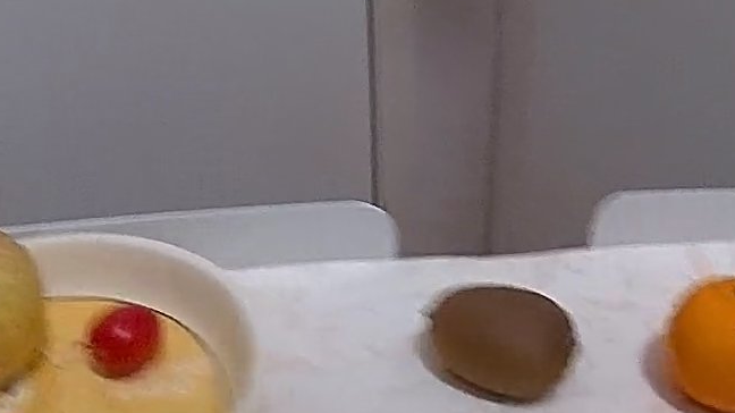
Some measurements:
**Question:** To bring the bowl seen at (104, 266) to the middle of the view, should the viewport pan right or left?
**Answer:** left

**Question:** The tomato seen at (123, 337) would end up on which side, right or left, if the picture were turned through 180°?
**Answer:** right

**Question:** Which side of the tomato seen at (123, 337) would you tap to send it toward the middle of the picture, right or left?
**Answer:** left

